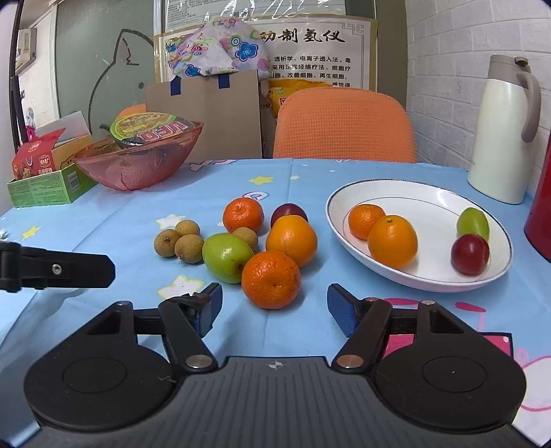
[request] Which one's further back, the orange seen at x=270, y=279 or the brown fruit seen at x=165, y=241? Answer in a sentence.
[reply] Depth comparison of the orange seen at x=270, y=279 and the brown fruit seen at x=165, y=241: the farther is the brown fruit.
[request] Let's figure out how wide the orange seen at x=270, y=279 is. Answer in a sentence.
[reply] The span of the orange seen at x=270, y=279 from edge to edge is 40 mm.
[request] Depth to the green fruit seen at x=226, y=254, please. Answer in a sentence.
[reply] The distance between the lens and the green fruit seen at x=226, y=254 is 190 mm.
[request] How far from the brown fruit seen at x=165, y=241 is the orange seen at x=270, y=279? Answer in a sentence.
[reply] The estimated distance from the brown fruit seen at x=165, y=241 to the orange seen at x=270, y=279 is 117 mm.
